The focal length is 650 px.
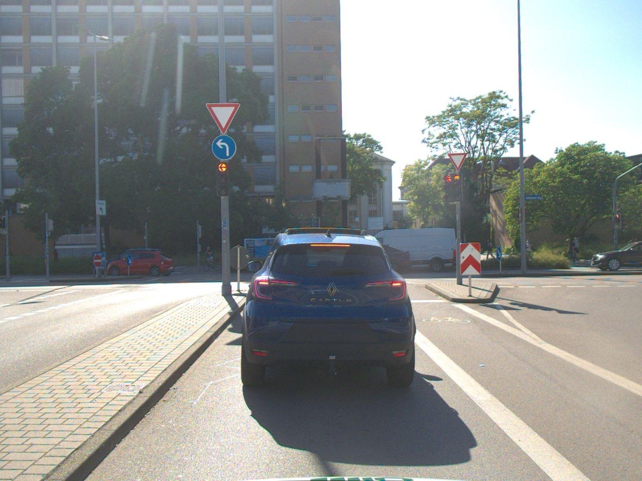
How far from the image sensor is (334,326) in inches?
245

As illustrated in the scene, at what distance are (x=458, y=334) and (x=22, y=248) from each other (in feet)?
220

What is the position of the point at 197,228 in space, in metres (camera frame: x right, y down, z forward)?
(-10.51, -0.99, 55.35)

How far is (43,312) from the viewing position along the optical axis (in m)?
14.5

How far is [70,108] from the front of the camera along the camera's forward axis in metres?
51.6

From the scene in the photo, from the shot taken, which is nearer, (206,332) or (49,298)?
(206,332)

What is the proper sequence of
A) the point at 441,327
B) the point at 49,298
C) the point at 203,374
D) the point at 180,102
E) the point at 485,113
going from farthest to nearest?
the point at 485,113
the point at 180,102
the point at 49,298
the point at 441,327
the point at 203,374

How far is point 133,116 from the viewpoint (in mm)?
51399

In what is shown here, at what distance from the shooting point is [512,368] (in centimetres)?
774

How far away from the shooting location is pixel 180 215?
5275 centimetres

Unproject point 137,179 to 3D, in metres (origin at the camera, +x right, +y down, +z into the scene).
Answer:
(-14.54, -4.63, 51.47)

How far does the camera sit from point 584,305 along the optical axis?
14552 mm

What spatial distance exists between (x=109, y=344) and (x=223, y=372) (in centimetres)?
195

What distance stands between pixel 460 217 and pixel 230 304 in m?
29.5

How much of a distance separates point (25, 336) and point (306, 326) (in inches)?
254

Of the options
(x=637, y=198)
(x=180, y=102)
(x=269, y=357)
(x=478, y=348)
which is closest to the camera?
(x=269, y=357)

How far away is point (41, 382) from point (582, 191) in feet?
140

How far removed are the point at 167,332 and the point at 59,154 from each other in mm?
47428

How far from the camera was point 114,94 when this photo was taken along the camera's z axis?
5409 centimetres

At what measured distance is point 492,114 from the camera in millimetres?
71229

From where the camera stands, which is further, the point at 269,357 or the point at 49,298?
the point at 49,298

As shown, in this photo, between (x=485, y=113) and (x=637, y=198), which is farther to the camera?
(x=485, y=113)

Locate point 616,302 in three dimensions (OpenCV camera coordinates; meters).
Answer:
(6.93, 1.38, 15.11)
